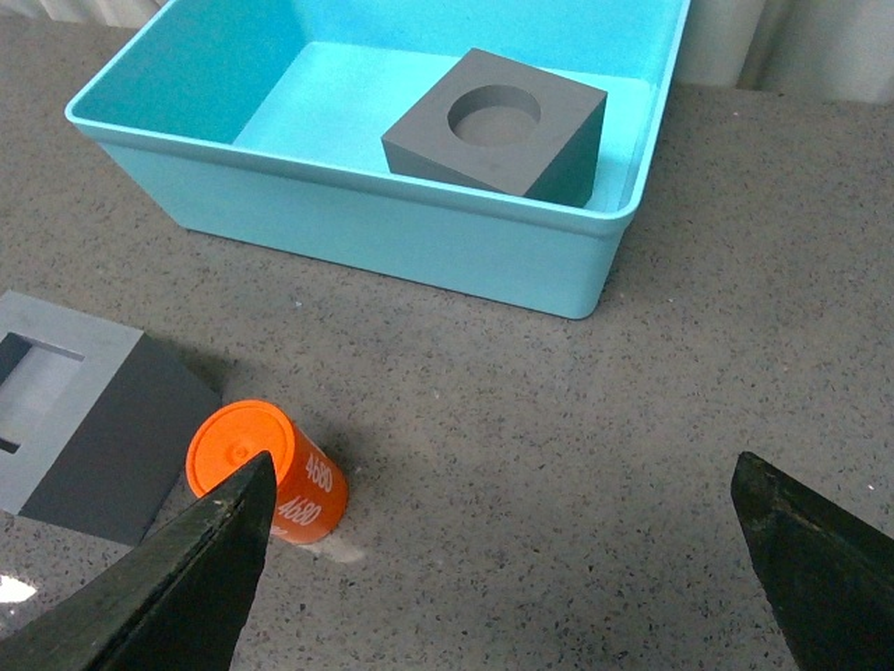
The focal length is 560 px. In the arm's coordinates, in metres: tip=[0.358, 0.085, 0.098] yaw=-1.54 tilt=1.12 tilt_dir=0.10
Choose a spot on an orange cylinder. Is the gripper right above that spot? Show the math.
Orange cylinder: pixel (243, 429)
Going straight down, the gripper lands at: (515, 614)
Error right in the image ≈ -0.105 m
Error up in the image ≈ 0.057 m
Image right, in the arm's axes = (cos(yaw), sin(yaw)) = (cos(-1.54), sin(-1.54)) = (0.031, -1.000)
Image up, in the arm's axes = (-sin(yaw), cos(yaw)) = (1.000, 0.031)
Move = error right × image right + error up × image up = -0.105 × (0.031, -1.000) + 0.057 × (1.000, 0.031) = (0.054, 0.107) m
New position = tip + move = (0.358, 0.085) + (0.054, 0.107) = (0.412, 0.192) m
Distance to move = √(0.054² + 0.107²) = 0.120 m
Lined up (within 0.02 m)? 0.120 ≥ 0.02, so no
